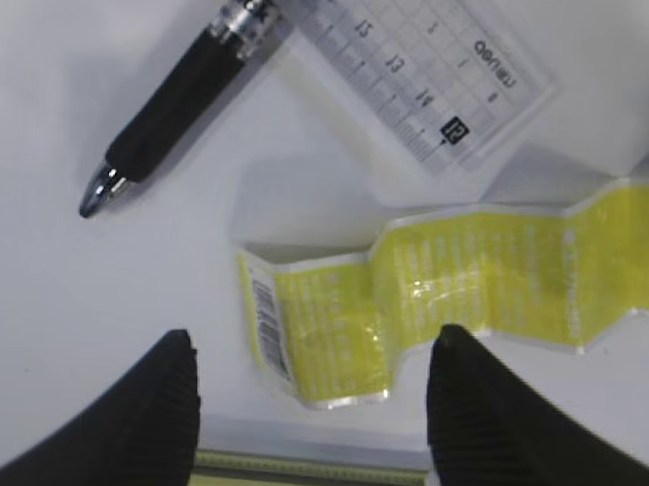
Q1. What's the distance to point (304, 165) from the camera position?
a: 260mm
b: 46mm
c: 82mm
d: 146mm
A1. d

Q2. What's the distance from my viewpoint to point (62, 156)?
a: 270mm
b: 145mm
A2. b

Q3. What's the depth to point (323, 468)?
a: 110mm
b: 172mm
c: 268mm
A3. b

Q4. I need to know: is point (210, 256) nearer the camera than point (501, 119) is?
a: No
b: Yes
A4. a

